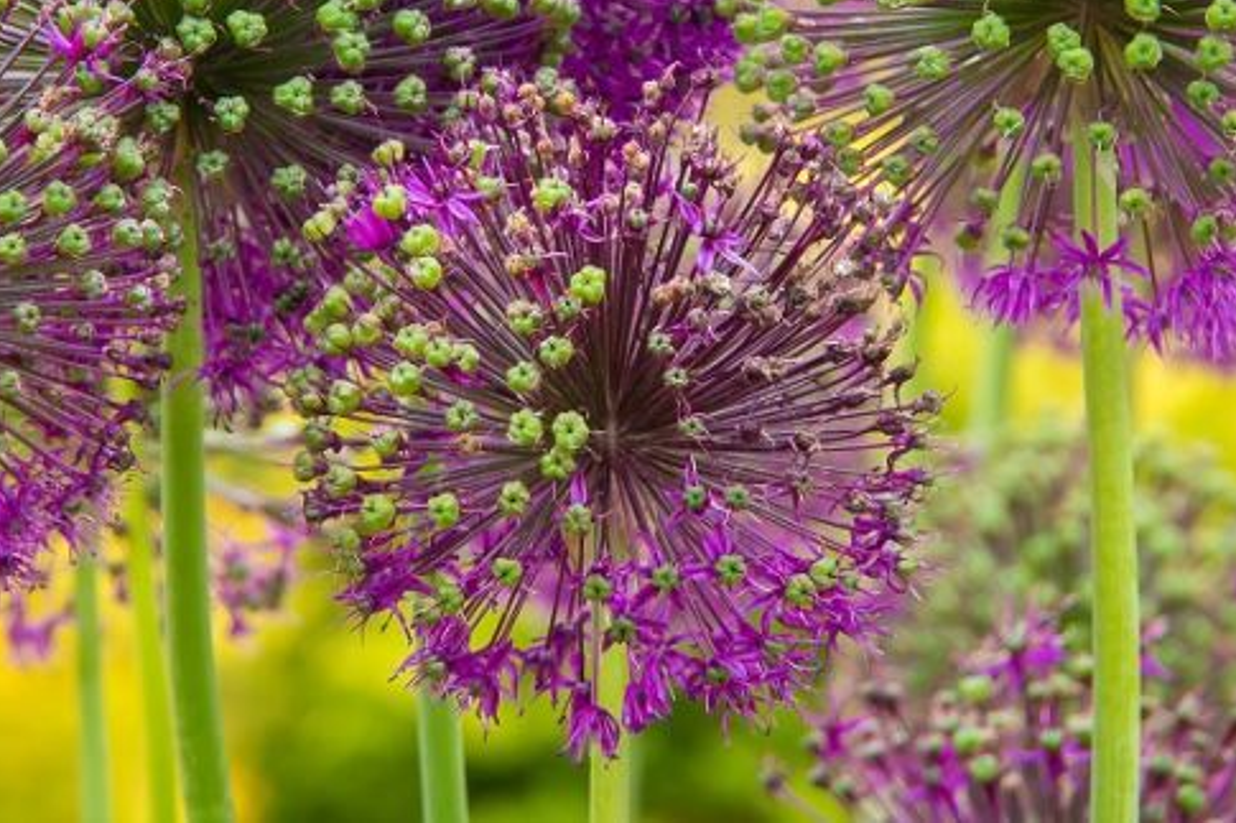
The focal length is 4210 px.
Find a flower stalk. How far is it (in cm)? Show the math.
Position in the image: (1107, 503)
Opposite edges: (1097, 126), (1122, 819)
Span in pixels = √((1122 − 1097)² + (819 − 126)²) = 693 px
Physical span ≈ 8.8 cm
Distance = focal length × physical span ÷ span in pixels = 4210 × 8.8 ÷ 693 = 53.5 cm
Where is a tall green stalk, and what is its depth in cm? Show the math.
Position in the image: (189, 546)
Opposite edges: (184, 164), (200, 821)
Span in pixels = √((200 − 184)² + (821 − 164)²) = 657 px
Physical span ≈ 8.5 cm
Distance = focal length × physical span ÷ span in pixels = 4210 × 8.5 ÷ 657 = 54.5 cm
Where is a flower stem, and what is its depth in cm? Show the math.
Position in the image: (997, 335)
Opposite edges: (987, 439), (1015, 169)
Span in pixels = √((1015 − 987)² + (439 − 169)²) = 271 px
Physical span ≈ 5.2 cm
Distance = focal length × physical span ÷ span in pixels = 4210 × 5.2 ÷ 271 = 80.8 cm
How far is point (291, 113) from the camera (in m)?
0.54
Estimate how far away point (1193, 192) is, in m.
0.54
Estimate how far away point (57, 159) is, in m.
0.51
